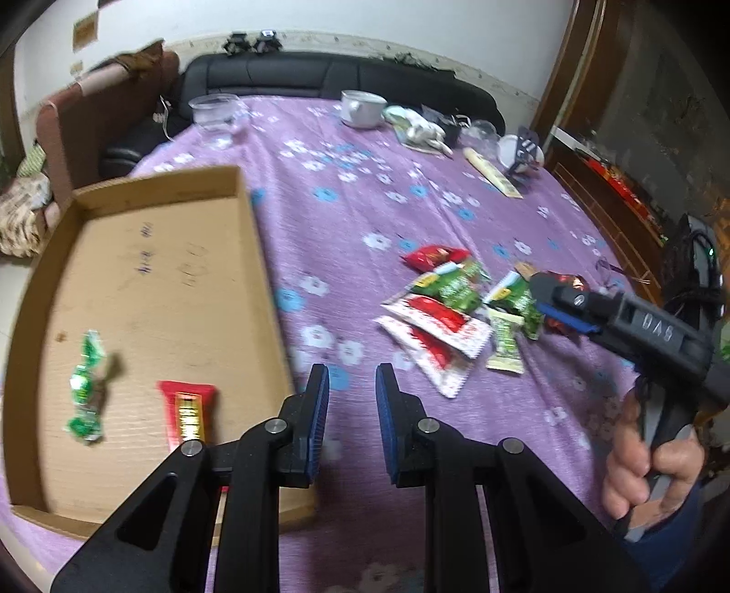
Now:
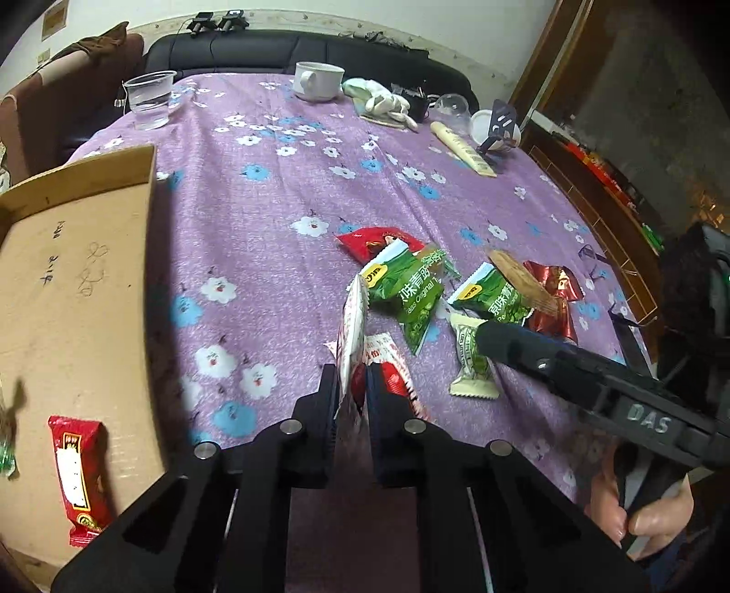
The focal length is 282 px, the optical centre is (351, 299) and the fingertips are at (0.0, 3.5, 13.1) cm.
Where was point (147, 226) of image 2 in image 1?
[255, 232]
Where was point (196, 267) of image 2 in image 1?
[294, 267]
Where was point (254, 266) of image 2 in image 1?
[338, 270]
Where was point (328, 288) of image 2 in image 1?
[395, 288]
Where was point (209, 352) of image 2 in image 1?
[312, 330]
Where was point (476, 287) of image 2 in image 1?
[505, 290]
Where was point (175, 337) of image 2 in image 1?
[282, 318]
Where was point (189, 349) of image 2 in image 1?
[295, 327]
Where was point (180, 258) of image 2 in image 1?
[279, 260]
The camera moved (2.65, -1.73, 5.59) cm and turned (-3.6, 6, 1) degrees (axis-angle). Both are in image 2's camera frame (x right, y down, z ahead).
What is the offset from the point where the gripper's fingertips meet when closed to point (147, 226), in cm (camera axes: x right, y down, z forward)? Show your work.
Match in image 1: (255, 232)
Lens distortion: too large to triangulate
Estimated depth ≈ 12.8 cm
Right of the camera ≈ -11.9 cm
Down from the camera ≈ -4.3 cm
From the fingertips = (right, down, depth) − fingertips = (-11.9, -4.3, 12.8) − (0.0, 3.5, 13.1) = (-11.9, -7.8, -0.3) cm
Between the fingers? no
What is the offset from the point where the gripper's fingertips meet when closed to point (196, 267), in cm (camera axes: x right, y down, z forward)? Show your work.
Match in image 1: (294, 267)
Lens distortion: too large to triangulate
Estimated depth ≈ 15.2 cm
Right of the camera ≈ -9.4 cm
Down from the camera ≈ -2.0 cm
From the fingertips = (right, down, depth) − fingertips = (-9.4, -2.0, 15.2) − (0.0, 3.5, 13.1) = (-9.4, -5.5, 2.1) cm
Between the fingers? no
